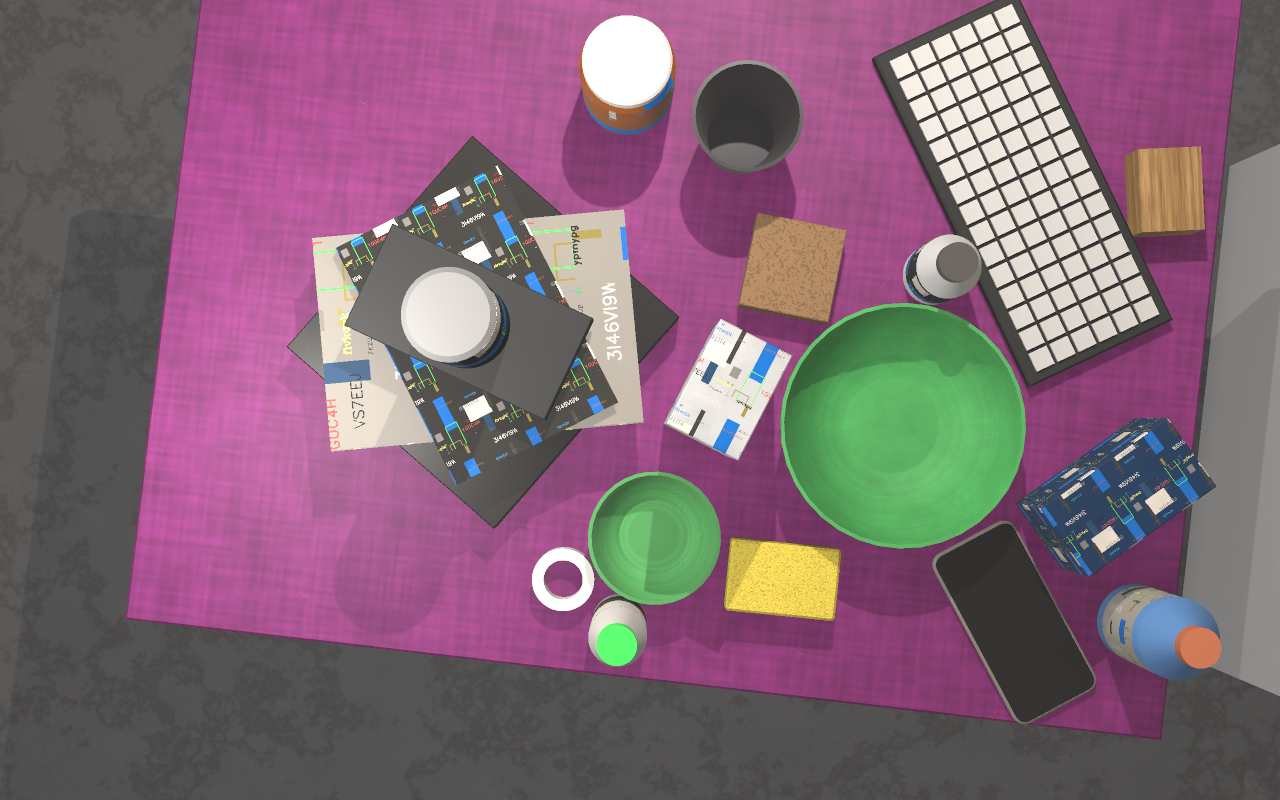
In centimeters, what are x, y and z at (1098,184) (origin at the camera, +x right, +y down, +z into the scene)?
(37.7, -17.7, 129.3)

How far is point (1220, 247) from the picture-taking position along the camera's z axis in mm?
2114

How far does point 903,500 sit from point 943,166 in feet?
0.91

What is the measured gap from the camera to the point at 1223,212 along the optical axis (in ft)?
6.94

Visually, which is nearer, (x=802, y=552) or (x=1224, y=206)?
(x=802, y=552)

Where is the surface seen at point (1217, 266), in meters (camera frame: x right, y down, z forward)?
(0.777, -0.180, 2.114)

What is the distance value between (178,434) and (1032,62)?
769 millimetres

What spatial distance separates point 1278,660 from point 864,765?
1.859ft

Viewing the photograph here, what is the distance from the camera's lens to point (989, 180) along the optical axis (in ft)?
4.23

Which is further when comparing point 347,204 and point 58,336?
point 58,336

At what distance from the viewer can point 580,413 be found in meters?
1.23

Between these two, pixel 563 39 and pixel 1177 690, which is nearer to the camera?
pixel 563 39

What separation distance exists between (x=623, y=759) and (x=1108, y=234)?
1099 mm

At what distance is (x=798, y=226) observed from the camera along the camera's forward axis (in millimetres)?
1277

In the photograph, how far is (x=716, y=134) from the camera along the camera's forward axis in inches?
51.33

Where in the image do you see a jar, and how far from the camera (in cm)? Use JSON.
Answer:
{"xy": [627, 74], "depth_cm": 119.7}

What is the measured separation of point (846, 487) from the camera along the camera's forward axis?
1289 mm

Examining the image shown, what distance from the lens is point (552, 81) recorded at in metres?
1.31
